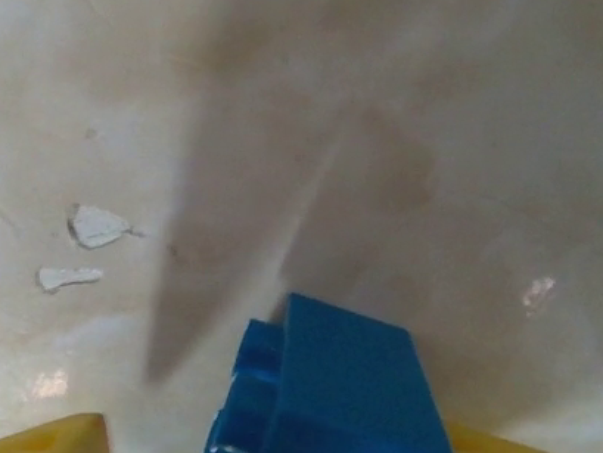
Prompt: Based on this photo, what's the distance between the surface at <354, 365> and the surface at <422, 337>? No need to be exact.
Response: approx. 0.02 m

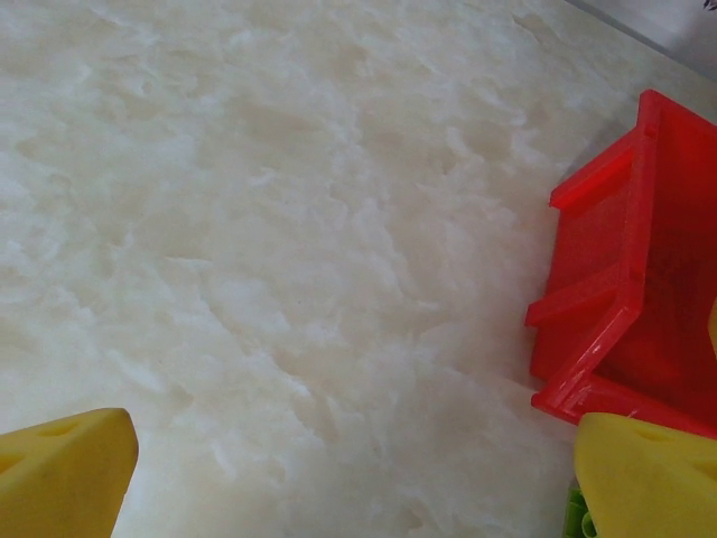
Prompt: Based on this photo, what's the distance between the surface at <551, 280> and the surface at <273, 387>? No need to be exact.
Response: approx. 0.18 m

